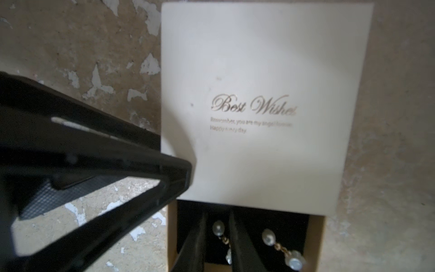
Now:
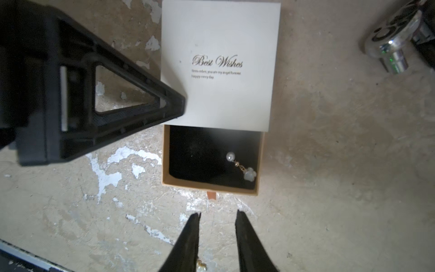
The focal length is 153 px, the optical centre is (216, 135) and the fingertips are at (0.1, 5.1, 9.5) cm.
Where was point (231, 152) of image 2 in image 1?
[270, 232]
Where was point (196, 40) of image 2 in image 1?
[219, 70]
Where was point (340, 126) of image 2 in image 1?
[429, 182]
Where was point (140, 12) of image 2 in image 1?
[132, 20]
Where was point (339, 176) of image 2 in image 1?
[422, 251]
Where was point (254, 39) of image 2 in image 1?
[320, 68]
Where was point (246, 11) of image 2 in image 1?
[310, 18]
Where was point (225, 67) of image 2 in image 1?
[266, 115]
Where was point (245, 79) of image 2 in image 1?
[300, 135]
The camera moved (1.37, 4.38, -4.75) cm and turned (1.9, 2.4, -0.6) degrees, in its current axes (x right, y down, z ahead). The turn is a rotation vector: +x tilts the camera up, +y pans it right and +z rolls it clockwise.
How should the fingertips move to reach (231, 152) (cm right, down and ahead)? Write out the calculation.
In image 1: (270, 232)
Lens distortion: small
With the camera's turn undone = (270, 232) rotated by (-1.9, -2.4, 0.6) degrees = (263, 238)
Disparity in y = 238 - 152 = 86 px
Pixels from centre = 238 - 135 = 103 px
Depth = (focal length · move down - pixels from centre · move ahead) / disparity = (153 · 4.38 - 103 · (-4.75)) / 86 = (670.14 - (-489.25)) / 86 = 1159.39 / 86 = 13.5 cm
Right of the camera = (x - centre x) · depth / focal length = (231 - 216) · 13.5 / 153 = 1.3 cm
Down from the camera = (y - centre y) · depth / focal length = (152 - 135) · 13.5 / 153 = 1.5 cm
Offset = (right, down, depth) - fingertips = (1.3, 1.5, 13.5) - (0.1, 5.1, 9.5) = (1.2, -3.6, 4.0) cm
If I closed now, would that point be between the fingertips? no
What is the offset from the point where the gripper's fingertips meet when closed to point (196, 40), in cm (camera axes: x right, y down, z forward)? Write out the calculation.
In image 1: (219, 70)
Lens distortion: small, but non-square pixels can throw off triangulation
Depth by eye ≈ 12.0 cm
Right of the camera ≈ -1.5 cm
Down from the camera ≈ -6.9 cm
Offset = (right, down, depth) - fingertips = (-1.5, -6.9, 12.0) - (0.1, 5.1, 9.5) = (-1.6, -12.0, 2.5) cm
If I closed now, would that point be between the fingertips? no
